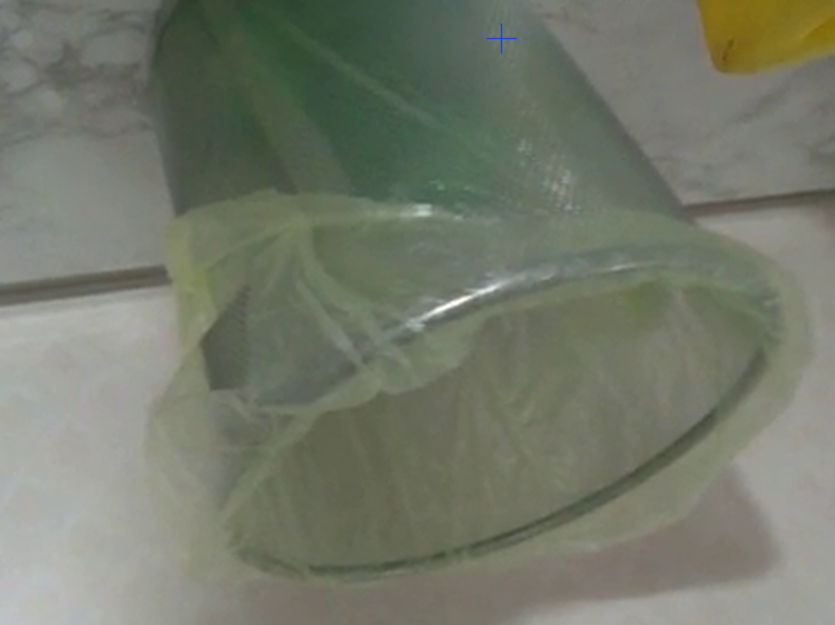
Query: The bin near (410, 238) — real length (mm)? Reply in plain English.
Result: close to 373 mm
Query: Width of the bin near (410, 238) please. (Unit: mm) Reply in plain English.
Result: I'd say 238 mm.
